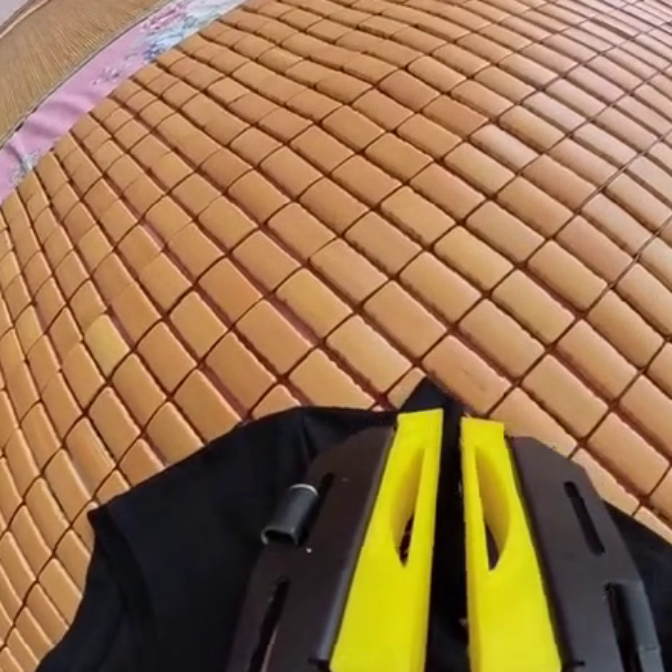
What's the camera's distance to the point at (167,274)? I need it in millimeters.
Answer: 250 mm
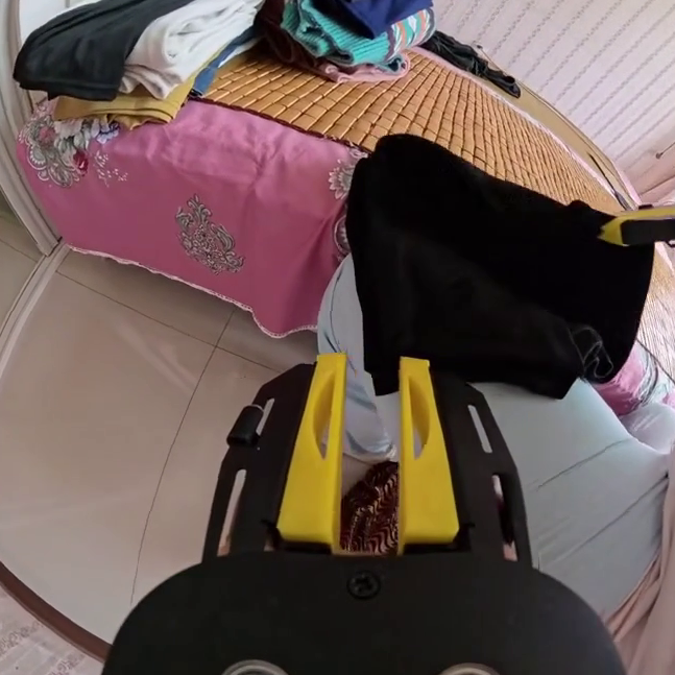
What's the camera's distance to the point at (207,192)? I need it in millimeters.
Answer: 333 mm
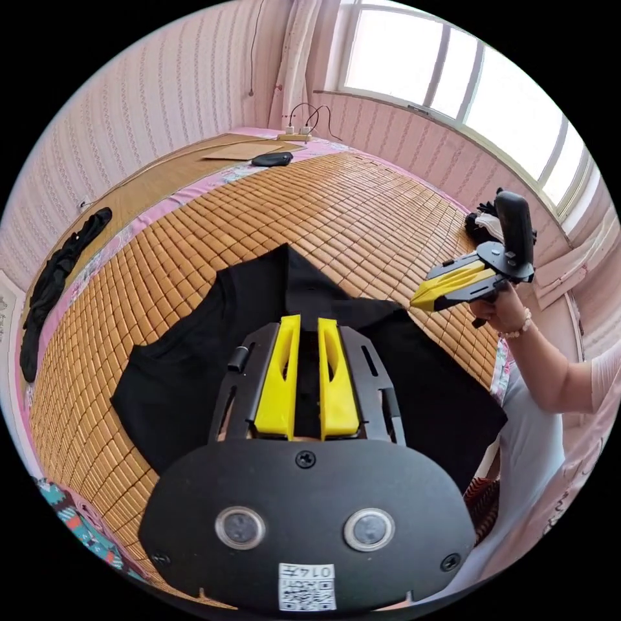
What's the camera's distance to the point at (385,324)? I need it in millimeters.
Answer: 258 mm
